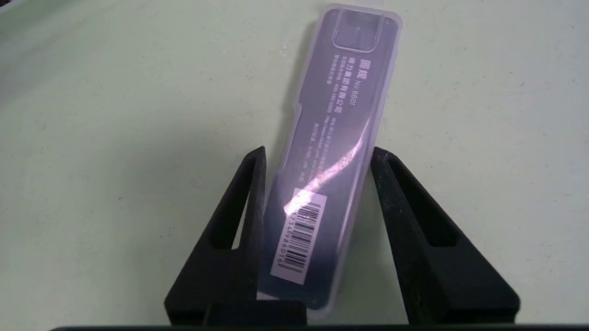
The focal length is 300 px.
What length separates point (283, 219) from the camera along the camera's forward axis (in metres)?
0.125

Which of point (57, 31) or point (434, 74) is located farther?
point (57, 31)

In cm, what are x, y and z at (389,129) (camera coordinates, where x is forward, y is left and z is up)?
(12.7, -4.1, 1.6)

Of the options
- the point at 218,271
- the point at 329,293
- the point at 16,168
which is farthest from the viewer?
the point at 16,168

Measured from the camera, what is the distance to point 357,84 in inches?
4.70

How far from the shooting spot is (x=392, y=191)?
0.109 metres

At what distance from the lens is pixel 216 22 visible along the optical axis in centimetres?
14.6

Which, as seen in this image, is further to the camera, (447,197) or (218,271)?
(447,197)

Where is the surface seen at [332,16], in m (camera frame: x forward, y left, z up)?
(0.125, -0.016, 0.064)

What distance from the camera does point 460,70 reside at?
12.7 centimetres

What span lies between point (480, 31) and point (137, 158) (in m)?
0.166

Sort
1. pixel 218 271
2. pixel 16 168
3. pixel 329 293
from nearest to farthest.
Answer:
pixel 218 271 < pixel 329 293 < pixel 16 168

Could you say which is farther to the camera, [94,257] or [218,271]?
[94,257]

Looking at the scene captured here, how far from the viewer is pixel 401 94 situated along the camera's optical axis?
129 millimetres

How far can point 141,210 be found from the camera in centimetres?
13.7

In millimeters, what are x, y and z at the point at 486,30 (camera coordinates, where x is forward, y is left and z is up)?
(128, -84, 60)

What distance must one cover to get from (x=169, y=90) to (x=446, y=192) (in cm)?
13.4

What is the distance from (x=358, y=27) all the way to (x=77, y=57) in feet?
0.469

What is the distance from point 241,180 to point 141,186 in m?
0.055

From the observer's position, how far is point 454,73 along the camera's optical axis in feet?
0.416

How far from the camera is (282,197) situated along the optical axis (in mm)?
126

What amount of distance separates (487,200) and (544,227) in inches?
0.89

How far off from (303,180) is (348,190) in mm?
19
